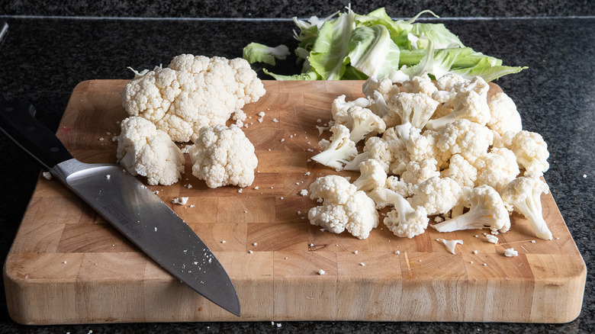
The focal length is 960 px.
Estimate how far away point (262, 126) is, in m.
1.005
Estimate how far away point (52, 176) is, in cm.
91.3
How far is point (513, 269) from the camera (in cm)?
82.3
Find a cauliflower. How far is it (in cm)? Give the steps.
Location: (191, 94)
Edge pixels: (123, 106), (260, 81)
Size in pixels = sqrt((260 - 123)**2 + (106 - 81)**2) = 139 px
Actual size ~ 14.0 cm
Distance from the camera = focal length * actual size / size in pixels = 960 * 14.0 / 139 = 96.7 cm
